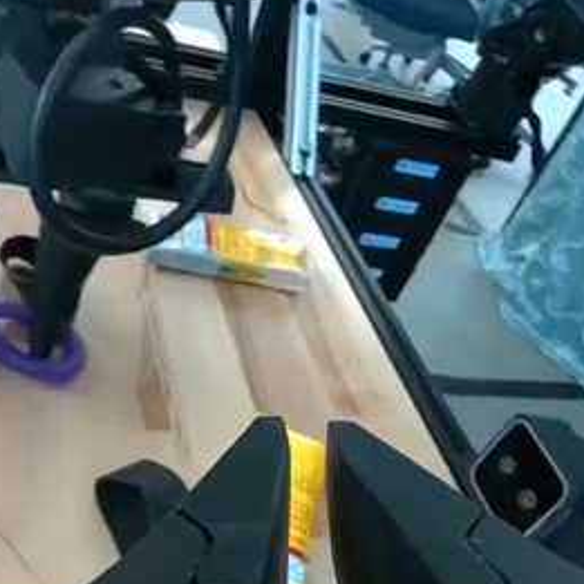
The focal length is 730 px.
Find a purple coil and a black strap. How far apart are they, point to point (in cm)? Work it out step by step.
Purple coil: at (59, 368), depth ≈ 32.6 cm
Black strap: at (142, 491), depth ≈ 26.4 cm
Gap in the image plane ≈ 6.2 cm
Depth gap = 32.6 − 26.4 = 6.2 cm
Total distance = √(gap in the image plane² + depth gap²) = √(6.2² + 6.2²) = 8.8 cm
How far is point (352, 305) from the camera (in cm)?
44.6
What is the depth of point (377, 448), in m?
0.095
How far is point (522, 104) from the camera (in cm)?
68.6
